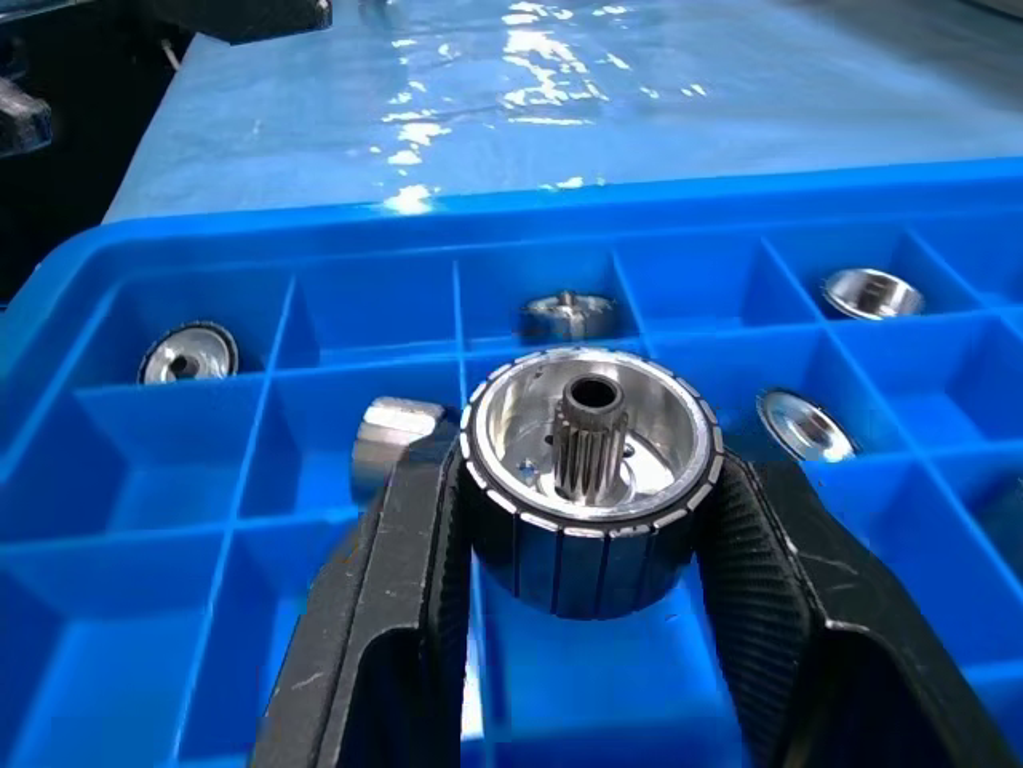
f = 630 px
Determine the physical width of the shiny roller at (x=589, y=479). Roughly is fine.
Roughly 3cm.
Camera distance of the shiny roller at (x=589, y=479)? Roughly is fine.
8cm or so.
